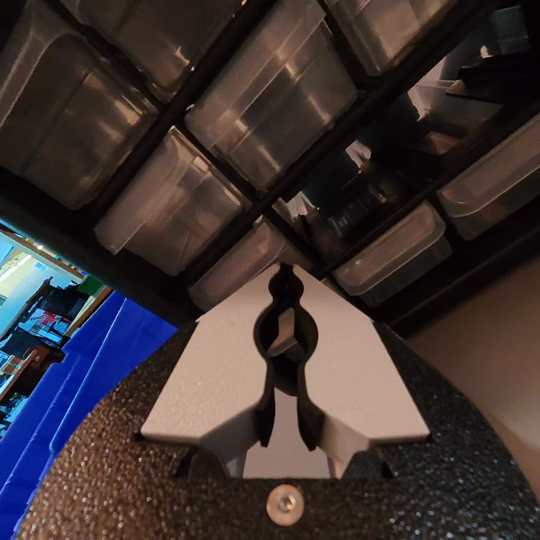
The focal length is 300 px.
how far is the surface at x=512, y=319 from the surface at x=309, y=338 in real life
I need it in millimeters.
About 105 mm.
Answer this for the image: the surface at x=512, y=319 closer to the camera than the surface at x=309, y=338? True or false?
false
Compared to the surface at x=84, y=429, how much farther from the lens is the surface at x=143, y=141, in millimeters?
54 mm more distance.
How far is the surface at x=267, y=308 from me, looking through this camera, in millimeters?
That's 103 mm.
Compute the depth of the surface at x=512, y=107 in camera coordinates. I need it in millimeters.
Its depth is about 126 mm.
